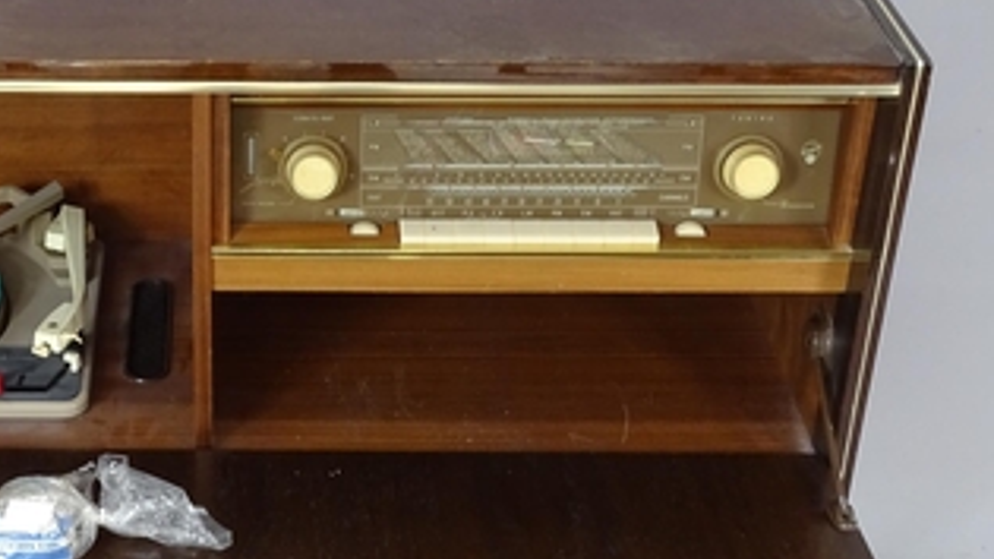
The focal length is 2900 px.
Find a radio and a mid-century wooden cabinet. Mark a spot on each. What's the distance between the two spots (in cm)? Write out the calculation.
Radio: pixel (534, 165), depth ≈ 221.5 cm
Mid-century wooden cabinet: pixel (336, 244), depth ≈ 222.9 cm
Gap in the image plane ≈ 16.2 cm
Depth gap = 222.9 - 221.5 = 1.4 cm
Total distance = √(gap in the image plane² + depth gap²) = √(16.2² + 1.4²) = 16.3 cm
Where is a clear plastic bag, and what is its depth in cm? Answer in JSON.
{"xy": [80, 516], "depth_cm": 224.9}
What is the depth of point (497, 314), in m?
2.515
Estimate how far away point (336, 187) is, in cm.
221.5
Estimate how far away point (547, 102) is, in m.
2.181
